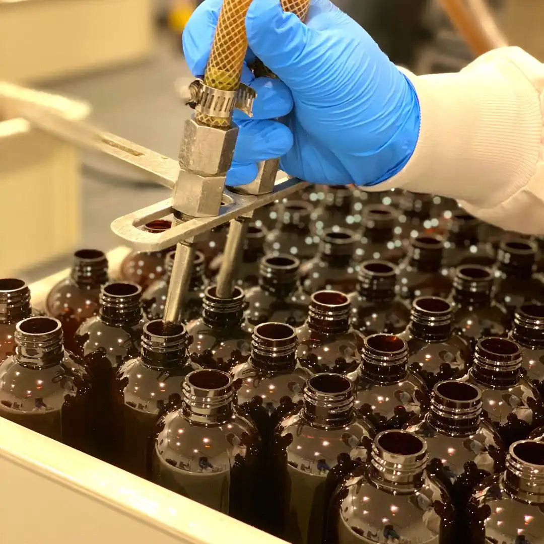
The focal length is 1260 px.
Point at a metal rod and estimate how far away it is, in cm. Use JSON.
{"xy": [231, 256], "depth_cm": 76.9}
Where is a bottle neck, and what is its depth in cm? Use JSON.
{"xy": [398, 461], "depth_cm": 60.0}
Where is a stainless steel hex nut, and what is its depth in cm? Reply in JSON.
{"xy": [207, 148], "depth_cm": 63.4}
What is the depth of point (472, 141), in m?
0.805
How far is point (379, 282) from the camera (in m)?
0.832
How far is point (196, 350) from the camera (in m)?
0.757
